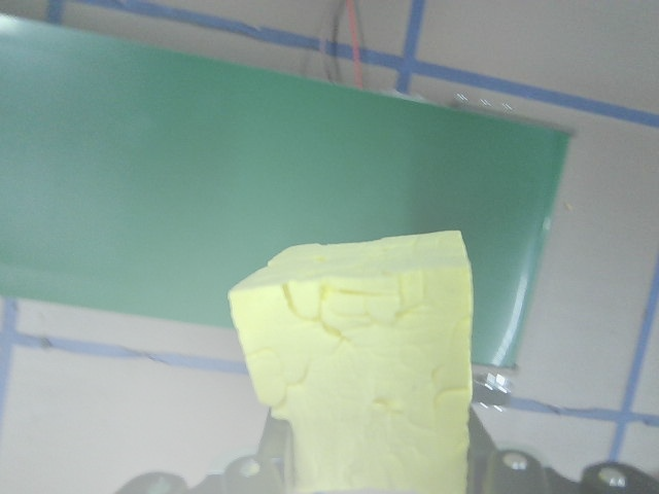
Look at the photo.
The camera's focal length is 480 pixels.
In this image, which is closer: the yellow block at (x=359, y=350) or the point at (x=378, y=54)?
The yellow block at (x=359, y=350).
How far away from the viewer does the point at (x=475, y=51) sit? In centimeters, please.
~33.4 centimeters.
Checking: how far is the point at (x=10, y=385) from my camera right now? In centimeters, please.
~33.4 centimeters.
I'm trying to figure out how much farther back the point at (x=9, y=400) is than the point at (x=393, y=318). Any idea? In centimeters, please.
~21.9 centimeters.
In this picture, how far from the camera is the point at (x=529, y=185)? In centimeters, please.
~27.4 centimeters.
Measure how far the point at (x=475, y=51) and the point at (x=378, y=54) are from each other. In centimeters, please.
~7.0 centimeters.
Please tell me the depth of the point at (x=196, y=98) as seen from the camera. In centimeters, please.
~25.5 centimeters.
